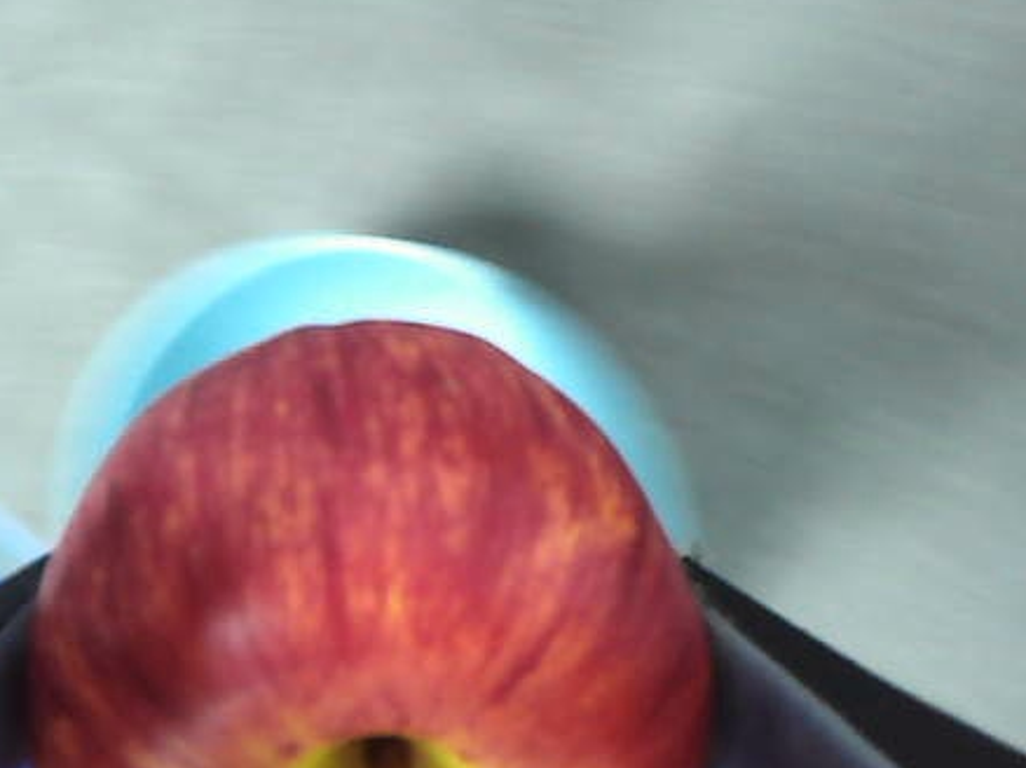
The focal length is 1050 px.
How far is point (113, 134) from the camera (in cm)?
27.9
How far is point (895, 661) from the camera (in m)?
0.230
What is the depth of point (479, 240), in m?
0.252
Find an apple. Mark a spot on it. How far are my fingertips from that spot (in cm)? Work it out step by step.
Where the fingertips would meet: pixel (371, 579), depth ≈ 13.4 cm
Apple: pixel (366, 602), depth ≈ 8.6 cm
Forward = object depth − fingertip depth = 8.6 − 13.4 = -4.8 cm
Right of the fingertips ≈ 0.0 cm
Down from the fingertips ≈ -0.7 cm
Straight-line distance = √(forward² + right² + down²) = √((-4.8)² + 0.0² + (-0.7)²) = 4.9 cm
